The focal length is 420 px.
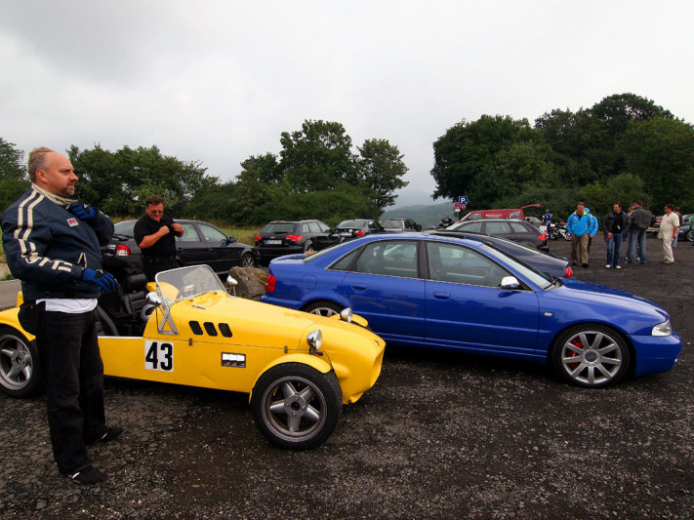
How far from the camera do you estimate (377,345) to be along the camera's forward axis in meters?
3.31

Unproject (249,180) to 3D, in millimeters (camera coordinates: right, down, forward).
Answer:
(-10385, -8380, 43897)

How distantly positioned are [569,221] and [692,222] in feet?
43.1

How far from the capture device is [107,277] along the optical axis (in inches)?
98.0

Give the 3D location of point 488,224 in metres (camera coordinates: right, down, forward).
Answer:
(4.52, -1.12, 13.44)

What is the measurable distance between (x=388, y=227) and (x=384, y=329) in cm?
1786

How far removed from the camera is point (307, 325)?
3244mm

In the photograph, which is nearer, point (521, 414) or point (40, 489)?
point (40, 489)

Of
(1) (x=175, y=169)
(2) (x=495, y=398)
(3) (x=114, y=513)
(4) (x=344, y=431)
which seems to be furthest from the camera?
(1) (x=175, y=169)

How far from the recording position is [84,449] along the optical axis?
259 cm

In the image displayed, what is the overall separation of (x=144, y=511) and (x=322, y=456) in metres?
1.12

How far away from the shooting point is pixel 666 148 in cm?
4269

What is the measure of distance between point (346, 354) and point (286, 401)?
0.53 m

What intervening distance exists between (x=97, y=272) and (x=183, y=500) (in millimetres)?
1431

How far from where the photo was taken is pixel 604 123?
64459 millimetres

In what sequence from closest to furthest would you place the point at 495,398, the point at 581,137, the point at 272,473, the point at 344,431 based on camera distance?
the point at 272,473, the point at 344,431, the point at 495,398, the point at 581,137

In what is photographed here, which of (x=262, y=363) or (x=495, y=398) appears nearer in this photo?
(x=262, y=363)

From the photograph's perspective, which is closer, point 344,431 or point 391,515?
point 391,515

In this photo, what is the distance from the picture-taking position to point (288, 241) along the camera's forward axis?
14.1 metres

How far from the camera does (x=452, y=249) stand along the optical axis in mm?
4807

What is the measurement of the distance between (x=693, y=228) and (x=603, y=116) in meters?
52.6

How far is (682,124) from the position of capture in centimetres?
4251

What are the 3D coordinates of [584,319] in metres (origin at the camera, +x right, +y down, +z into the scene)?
(2.33, 0.59, 4.16)
